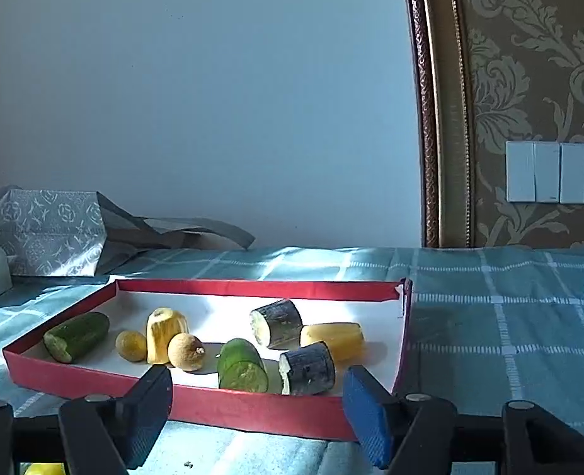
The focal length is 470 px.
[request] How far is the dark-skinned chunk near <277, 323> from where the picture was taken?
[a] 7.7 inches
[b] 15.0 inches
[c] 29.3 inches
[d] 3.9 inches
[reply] [b] 15.0 inches
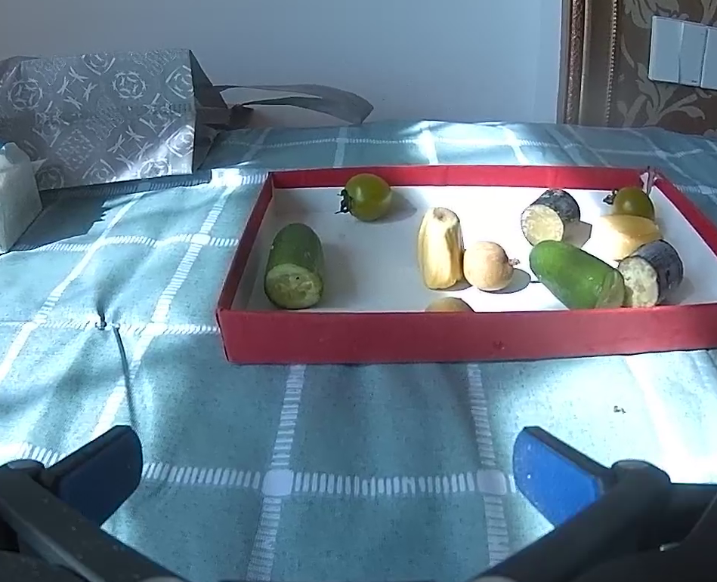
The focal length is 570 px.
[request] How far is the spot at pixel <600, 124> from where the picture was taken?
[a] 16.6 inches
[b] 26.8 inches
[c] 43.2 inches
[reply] [b] 26.8 inches
